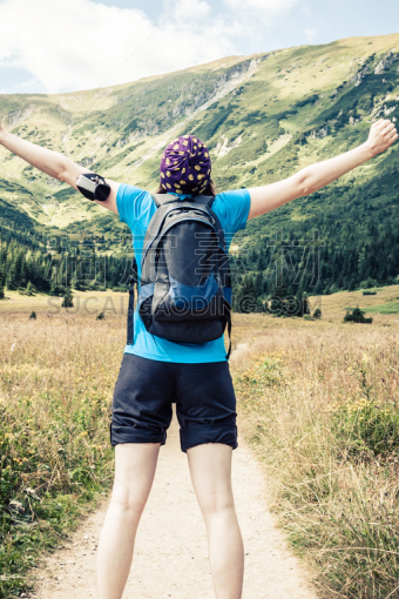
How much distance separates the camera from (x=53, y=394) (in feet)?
22.9

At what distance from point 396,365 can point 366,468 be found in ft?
8.02

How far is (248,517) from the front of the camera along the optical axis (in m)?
4.90

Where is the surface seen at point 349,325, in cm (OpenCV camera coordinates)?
(1227, 210, 4117)

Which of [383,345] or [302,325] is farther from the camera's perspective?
[302,325]

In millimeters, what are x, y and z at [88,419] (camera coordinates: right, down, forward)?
(-1457, 1564, 6497)

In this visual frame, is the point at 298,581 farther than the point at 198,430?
Yes

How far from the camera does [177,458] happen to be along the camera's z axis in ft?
23.4

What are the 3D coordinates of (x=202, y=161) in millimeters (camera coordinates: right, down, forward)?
(16, -808, 2847)

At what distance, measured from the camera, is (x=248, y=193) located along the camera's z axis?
2.97 m

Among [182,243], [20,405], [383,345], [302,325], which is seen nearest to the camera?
[182,243]

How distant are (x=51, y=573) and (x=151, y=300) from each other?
2.50 meters

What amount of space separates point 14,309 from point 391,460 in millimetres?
64406

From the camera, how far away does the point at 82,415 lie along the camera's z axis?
6.58m

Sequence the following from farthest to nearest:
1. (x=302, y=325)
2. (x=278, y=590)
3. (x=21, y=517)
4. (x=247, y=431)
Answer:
(x=302, y=325) > (x=247, y=431) > (x=21, y=517) > (x=278, y=590)

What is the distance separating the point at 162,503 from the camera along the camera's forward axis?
5.38 meters

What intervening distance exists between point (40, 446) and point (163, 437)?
287 centimetres

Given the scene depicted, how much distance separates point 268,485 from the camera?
216 inches

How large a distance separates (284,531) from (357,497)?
0.97 m

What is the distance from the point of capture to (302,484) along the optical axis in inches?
179

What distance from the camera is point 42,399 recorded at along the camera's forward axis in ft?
21.0

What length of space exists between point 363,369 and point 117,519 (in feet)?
15.4

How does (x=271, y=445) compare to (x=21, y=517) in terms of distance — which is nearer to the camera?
(x=21, y=517)
